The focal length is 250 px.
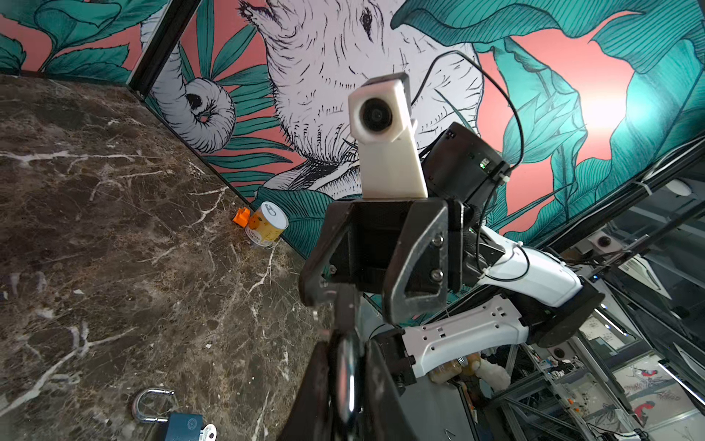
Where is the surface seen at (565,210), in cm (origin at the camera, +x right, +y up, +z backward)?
(57.3, 0.5, -64.2)

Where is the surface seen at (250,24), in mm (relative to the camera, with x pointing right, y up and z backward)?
(-218, 406, -568)

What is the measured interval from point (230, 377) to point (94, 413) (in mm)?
138

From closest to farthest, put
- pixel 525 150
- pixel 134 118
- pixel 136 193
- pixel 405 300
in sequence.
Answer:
pixel 405 300, pixel 136 193, pixel 134 118, pixel 525 150

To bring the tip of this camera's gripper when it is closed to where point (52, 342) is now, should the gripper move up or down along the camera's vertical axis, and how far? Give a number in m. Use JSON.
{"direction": "down", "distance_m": 0.069}

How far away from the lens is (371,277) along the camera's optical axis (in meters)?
0.18

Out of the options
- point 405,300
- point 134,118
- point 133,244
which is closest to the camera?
point 405,300

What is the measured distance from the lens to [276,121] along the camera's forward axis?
633 mm

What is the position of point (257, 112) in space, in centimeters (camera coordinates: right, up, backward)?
(-22.4, 23.8, -63.1)

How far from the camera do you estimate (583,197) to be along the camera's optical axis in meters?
0.63

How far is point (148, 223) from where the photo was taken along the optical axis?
0.39 meters

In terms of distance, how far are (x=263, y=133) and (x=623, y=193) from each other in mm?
910

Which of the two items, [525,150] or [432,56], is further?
[525,150]

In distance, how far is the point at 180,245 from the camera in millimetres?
413

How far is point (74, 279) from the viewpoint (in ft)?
0.93

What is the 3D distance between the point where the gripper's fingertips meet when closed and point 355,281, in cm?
8.8

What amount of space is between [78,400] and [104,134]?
39.9 centimetres

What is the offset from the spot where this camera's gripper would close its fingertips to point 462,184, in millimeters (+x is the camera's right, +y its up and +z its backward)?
(108, 75, -132)

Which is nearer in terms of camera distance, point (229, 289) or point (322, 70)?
point (229, 289)

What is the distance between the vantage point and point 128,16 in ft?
1.64

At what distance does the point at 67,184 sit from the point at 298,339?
0.42 metres

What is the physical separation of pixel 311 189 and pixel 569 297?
0.56 meters

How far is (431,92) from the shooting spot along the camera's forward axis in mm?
572

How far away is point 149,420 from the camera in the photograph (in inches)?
9.97

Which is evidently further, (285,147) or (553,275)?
(285,147)

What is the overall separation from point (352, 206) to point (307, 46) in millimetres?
536

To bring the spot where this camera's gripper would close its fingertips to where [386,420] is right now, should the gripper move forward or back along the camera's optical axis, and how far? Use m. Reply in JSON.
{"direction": "back", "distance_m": 0.037}
